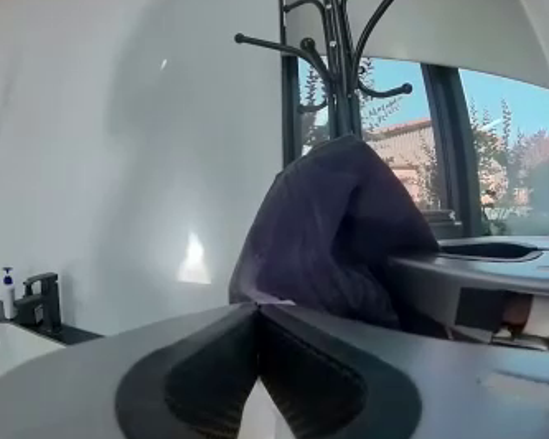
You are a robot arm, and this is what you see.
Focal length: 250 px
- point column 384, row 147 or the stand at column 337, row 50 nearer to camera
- the stand at column 337, row 50
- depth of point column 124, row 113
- 62.5 centimeters
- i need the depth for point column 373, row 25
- 32.2 centimeters
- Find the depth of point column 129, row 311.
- 62.9 centimeters
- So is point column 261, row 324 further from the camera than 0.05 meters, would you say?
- yes
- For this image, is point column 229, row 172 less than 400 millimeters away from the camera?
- no
